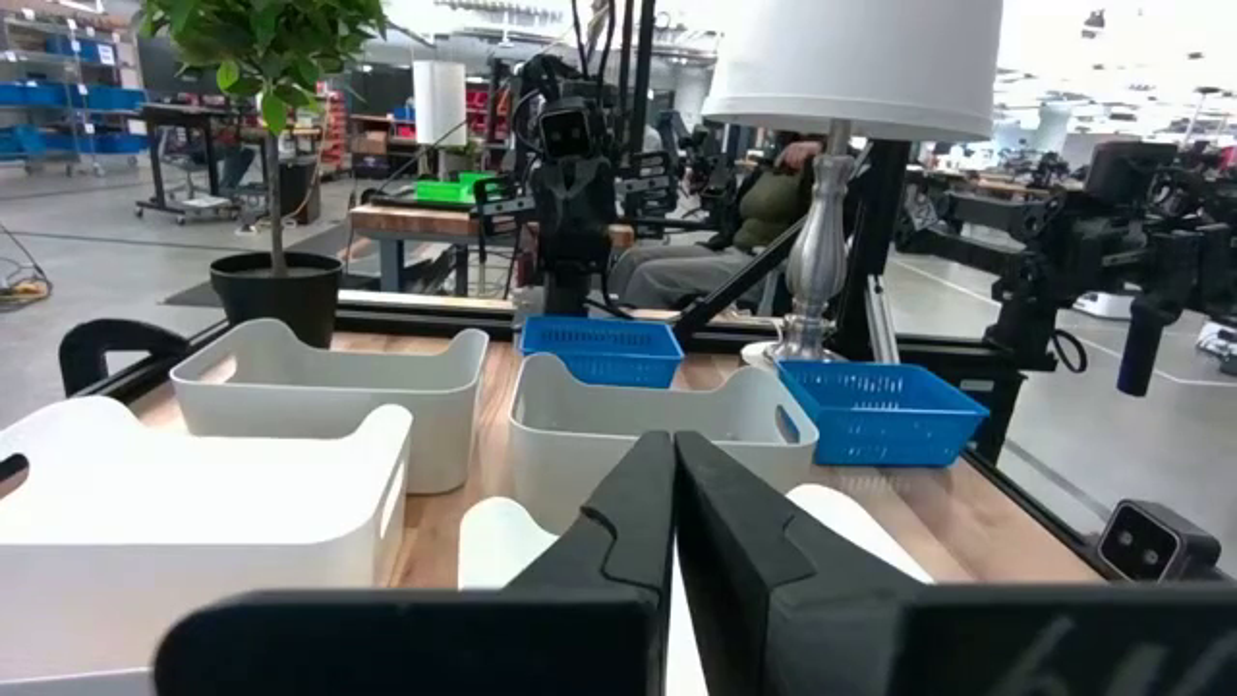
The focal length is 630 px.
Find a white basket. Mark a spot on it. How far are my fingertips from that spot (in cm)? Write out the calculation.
Where the fingertips would meet: pixel (680, 462), depth ≈ 11.0 cm
White basket: pixel (298, 393), depth ≈ 40.6 cm
Ahead = object depth − fingertip depth = 40.6 − 11.0 = 29.6 cm
Right of the fingertips ≈ -22.1 cm
Down from the fingertips ≈ 0.8 cm
Total distance = √(ahead² + right² + down²) = √(29.6² + (-22.1)² + 0.8²) = 36.9 cm
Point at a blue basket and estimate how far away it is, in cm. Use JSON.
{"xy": [895, 418], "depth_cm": 51.8}
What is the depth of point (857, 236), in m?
0.76
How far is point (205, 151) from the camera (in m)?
4.82
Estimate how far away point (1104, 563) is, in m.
0.43
